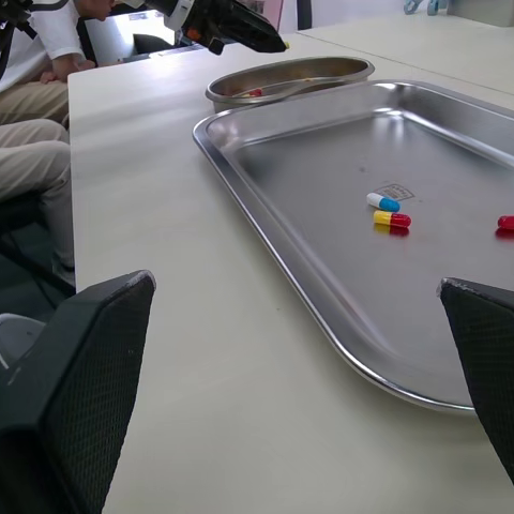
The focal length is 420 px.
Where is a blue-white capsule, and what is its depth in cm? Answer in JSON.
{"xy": [375, 198], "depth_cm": 24.7}
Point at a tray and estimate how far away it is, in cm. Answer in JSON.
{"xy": [465, 161], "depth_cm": 28.4}
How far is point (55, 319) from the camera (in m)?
0.070
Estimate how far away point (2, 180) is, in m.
0.894
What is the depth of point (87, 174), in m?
0.336
